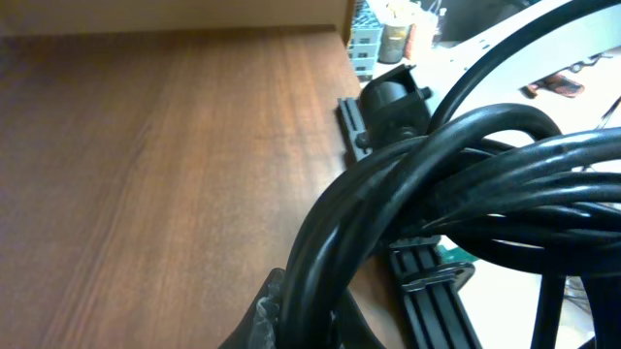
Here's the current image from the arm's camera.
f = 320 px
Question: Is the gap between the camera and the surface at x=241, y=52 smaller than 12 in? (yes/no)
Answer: No

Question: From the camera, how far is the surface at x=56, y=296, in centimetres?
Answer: I'd estimate 33.6 cm.

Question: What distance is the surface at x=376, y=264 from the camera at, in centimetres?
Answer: That's 37.0 cm.

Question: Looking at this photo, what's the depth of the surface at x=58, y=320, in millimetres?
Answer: Estimated at 320 mm.

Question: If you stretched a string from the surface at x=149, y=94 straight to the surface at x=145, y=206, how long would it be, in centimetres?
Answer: ~27.3 cm

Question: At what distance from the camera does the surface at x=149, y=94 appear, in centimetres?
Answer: I'd estimate 59.0 cm.

